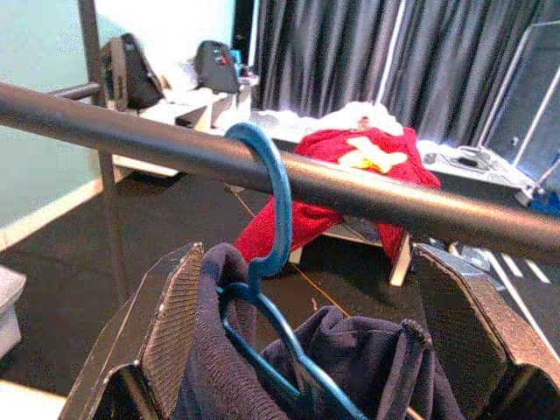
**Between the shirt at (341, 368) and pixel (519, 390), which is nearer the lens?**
Pixel (519, 390).

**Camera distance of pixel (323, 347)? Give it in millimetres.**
About 188mm.

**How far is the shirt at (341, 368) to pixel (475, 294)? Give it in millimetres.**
About 124mm.

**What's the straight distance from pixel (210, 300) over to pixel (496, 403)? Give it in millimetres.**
About 95mm.

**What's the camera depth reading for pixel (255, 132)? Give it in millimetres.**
About 131mm.

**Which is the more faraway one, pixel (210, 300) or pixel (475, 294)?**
Pixel (210, 300).

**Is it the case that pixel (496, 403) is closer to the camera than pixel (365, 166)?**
Yes.

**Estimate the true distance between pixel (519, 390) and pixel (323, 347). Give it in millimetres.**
About 131mm.

